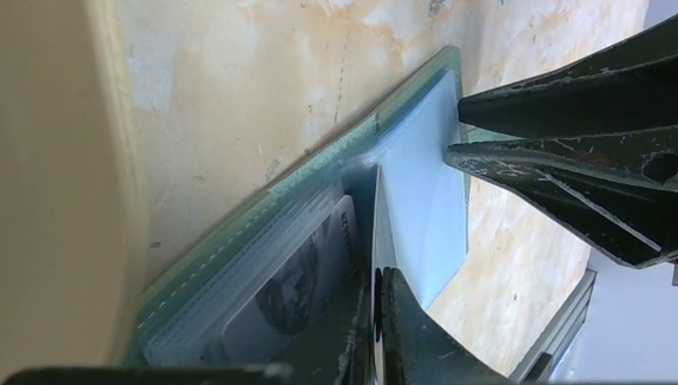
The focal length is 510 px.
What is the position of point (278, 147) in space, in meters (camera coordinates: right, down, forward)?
(-0.015, -0.011, 0.129)

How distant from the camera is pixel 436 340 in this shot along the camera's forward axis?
88 millimetres

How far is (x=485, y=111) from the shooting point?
18.7cm

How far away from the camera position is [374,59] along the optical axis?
15.2 cm

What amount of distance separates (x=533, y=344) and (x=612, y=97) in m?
0.36

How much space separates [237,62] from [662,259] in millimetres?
142

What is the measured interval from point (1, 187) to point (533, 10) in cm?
24.5

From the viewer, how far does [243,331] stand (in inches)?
4.58

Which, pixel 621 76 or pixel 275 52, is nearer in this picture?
pixel 275 52

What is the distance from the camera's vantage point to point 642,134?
0.13 m

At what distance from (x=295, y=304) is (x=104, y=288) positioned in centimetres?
7.8

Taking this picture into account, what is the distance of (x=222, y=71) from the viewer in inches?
4.36

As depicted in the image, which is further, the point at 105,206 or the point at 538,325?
the point at 538,325

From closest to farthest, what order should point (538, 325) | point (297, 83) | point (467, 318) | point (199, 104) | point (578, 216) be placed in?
point (199, 104) → point (297, 83) → point (578, 216) → point (467, 318) → point (538, 325)

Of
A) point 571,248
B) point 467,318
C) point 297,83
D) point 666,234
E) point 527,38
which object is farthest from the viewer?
point 571,248

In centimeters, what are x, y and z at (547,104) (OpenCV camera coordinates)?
(7.1, -3.0, 17.0)

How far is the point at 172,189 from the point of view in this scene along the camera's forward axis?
0.11 metres

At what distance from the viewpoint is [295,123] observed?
13.2cm

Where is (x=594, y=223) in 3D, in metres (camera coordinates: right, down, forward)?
(0.092, 0.011, 0.176)

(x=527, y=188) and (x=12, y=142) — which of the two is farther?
(x=527, y=188)

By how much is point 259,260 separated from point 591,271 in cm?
65.8

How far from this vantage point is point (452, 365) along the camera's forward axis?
0.08m

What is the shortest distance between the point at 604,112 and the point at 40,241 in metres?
0.16
